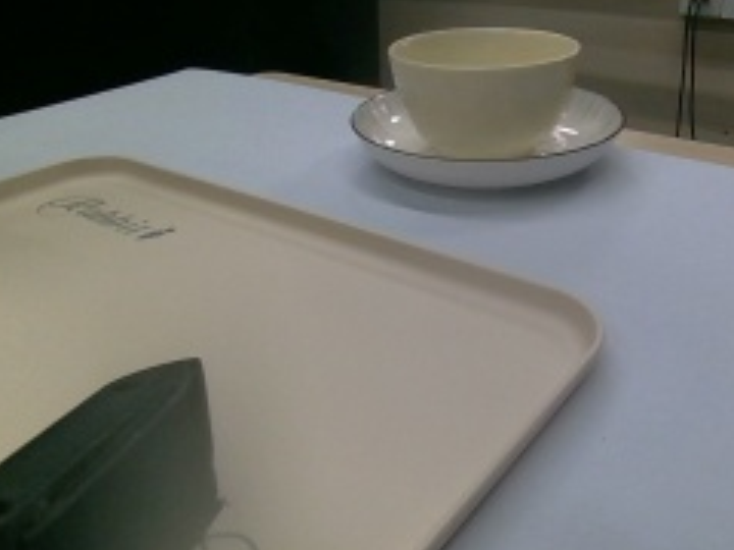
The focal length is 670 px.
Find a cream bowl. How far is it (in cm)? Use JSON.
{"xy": [484, 77], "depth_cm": 37.1}
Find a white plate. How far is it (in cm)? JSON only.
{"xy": [591, 120], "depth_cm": 45.7}
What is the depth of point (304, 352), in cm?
26.9
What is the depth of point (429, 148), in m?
0.440
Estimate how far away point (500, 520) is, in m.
0.203
